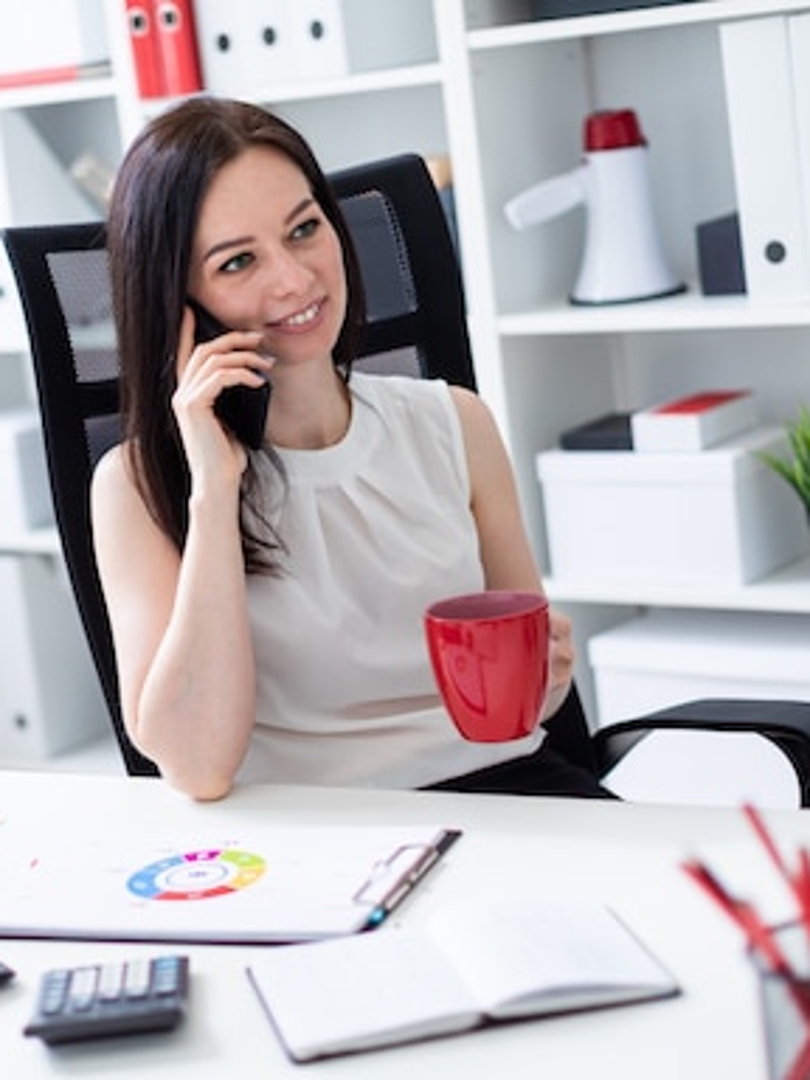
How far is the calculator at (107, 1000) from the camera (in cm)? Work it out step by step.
Edge pixels: (32, 1010), (190, 991)
Real size ≈ 10.1 cm
Size in the image = √((190 - 32)² + (1010 - 991)²) = 159 px
Focal length ≈ 2220 px
Distance = focal length · real size / size in the image = 2220 · 10.1 / 159 = 141.0 cm
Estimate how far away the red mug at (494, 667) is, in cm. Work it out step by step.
Edge pixels: (486, 591), (486, 745)
Real size ≈ 11.2 cm
Size in the image = 745 - 591 = 154 px
Distance = focal length · real size / size in the image = 2220 · 11.2 / 154 = 161.5 cm
